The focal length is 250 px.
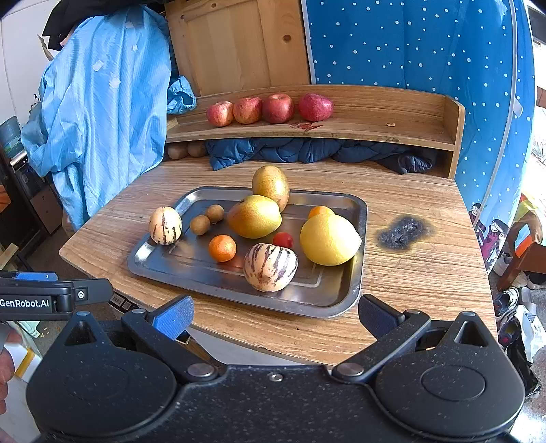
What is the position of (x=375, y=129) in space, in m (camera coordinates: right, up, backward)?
(0.180, 0.190, -0.408)

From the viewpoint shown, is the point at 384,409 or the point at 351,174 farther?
the point at 351,174

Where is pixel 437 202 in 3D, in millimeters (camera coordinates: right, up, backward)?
(247, 49, -334)

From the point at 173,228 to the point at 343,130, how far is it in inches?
12.85

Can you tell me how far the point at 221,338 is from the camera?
23.5 cm

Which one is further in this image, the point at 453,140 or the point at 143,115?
the point at 143,115

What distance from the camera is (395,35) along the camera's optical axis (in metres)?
0.328

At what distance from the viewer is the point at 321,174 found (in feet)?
1.434

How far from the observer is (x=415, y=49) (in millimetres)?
333

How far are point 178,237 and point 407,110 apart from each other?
48.0 centimetres

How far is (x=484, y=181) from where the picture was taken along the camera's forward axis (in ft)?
1.343

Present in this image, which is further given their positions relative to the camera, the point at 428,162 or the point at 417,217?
the point at 428,162

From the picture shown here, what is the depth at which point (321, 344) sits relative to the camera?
210 mm

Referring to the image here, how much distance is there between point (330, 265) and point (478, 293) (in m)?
0.177

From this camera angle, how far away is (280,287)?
0.796ft

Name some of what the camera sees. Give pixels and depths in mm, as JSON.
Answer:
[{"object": "shelf", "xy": [375, 126], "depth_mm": 417}, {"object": "metal tray", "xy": [191, 269], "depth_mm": 306}]

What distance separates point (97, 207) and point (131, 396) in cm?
59.5

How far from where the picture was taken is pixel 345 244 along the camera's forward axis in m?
0.248
